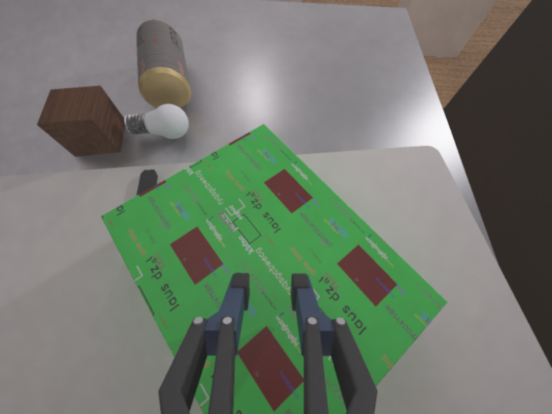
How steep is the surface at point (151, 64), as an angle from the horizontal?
8 degrees
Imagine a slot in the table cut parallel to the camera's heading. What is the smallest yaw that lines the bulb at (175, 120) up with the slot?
81 degrees
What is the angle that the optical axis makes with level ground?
64 degrees
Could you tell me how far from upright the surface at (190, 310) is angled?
90 degrees
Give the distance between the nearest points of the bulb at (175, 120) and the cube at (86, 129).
2 centimeters
